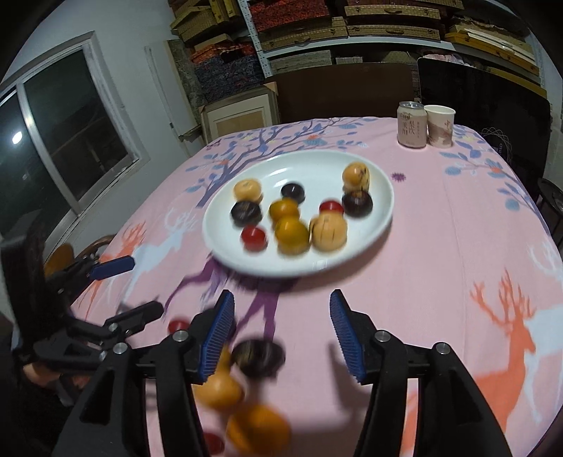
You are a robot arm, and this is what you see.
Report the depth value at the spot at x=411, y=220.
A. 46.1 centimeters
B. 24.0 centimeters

B

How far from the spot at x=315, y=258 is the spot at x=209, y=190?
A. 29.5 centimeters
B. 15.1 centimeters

A

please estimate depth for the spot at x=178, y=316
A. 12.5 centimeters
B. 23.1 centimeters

B

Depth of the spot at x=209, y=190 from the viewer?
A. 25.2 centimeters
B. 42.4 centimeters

B

